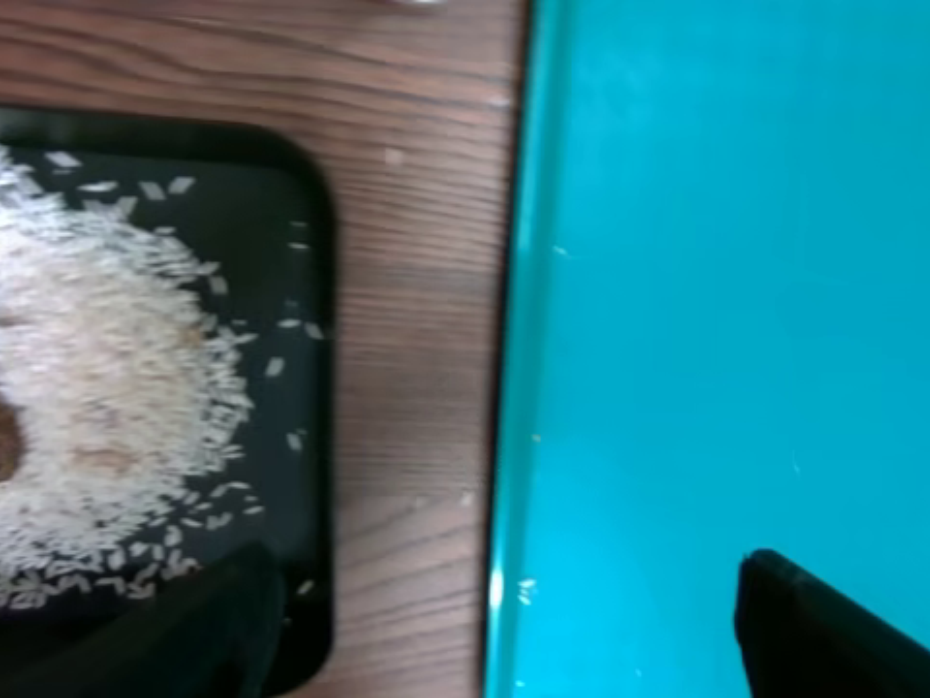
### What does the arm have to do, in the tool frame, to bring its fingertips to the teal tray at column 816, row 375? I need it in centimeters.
Right: 13.0 cm / down: 5.4 cm / forward: 16.4 cm.

